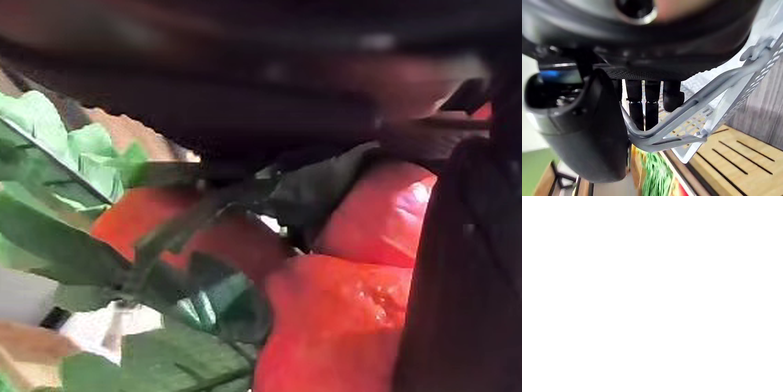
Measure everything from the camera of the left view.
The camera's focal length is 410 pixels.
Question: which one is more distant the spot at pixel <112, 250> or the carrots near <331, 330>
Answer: the spot at pixel <112, 250>

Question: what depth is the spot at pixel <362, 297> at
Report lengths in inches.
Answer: 3 inches

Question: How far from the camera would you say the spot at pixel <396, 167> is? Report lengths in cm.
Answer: 9 centimetres

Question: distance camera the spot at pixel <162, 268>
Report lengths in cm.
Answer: 9 centimetres

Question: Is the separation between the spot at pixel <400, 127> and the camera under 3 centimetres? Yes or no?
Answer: no

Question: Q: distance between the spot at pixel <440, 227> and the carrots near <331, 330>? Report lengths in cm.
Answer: 3 centimetres

